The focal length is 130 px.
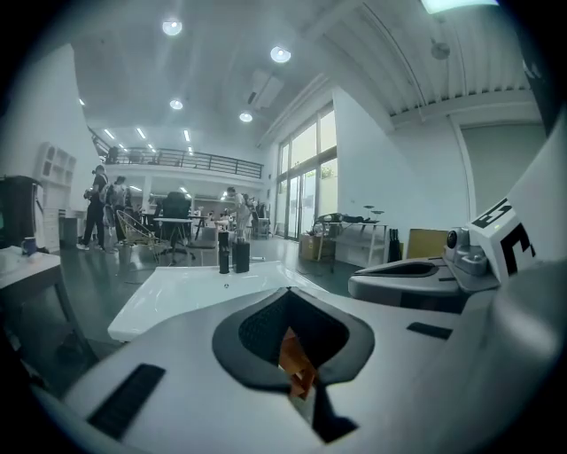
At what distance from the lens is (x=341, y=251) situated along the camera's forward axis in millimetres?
2494

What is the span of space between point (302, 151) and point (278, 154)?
1781 mm

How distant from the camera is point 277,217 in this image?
228.60 inches

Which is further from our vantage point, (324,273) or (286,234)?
(286,234)

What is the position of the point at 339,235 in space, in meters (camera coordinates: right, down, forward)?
(1.099, 0.213, 2.558)

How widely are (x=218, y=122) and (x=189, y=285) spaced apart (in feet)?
23.590

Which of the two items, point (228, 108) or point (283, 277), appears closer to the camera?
point (283, 277)

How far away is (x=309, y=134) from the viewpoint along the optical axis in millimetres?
4090

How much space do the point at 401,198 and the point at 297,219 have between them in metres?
3.181

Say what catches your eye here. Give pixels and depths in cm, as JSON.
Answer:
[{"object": "sink", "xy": [191, 288], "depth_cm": 37.9}]

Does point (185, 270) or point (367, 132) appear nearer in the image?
point (185, 270)

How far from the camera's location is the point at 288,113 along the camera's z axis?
397.1cm

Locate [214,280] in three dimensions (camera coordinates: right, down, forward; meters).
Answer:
(-0.268, 0.214, 0.457)

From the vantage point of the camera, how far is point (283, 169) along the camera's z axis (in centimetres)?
550.0

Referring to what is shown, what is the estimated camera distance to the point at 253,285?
460mm

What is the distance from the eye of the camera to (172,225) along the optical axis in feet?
4.893

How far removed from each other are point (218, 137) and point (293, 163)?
12.424 feet

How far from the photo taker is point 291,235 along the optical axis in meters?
4.878
